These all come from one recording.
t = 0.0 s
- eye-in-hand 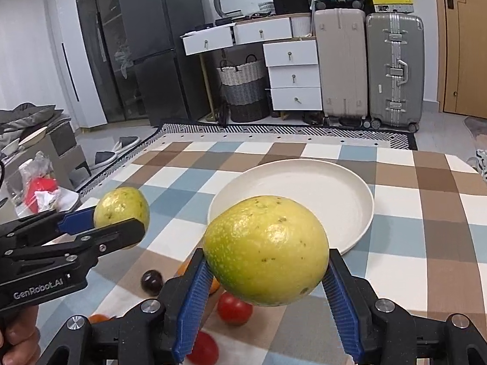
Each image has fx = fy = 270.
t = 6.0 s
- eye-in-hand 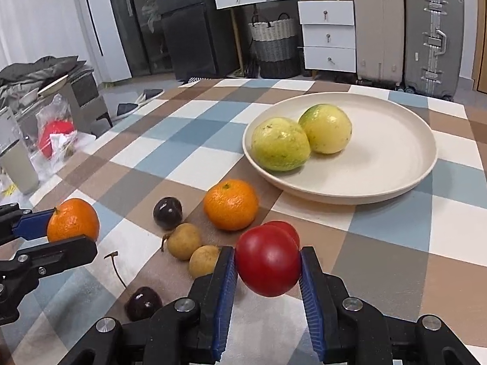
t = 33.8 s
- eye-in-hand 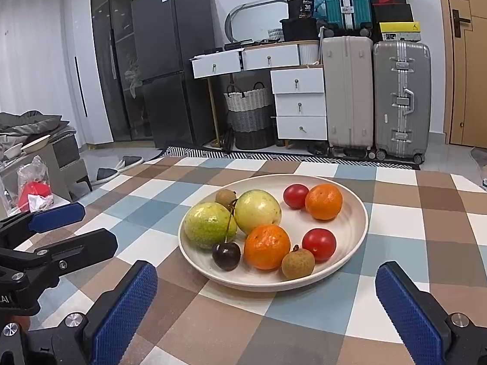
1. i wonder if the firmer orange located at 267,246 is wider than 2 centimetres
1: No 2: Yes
2
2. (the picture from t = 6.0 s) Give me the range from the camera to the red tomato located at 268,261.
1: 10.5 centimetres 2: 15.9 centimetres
1
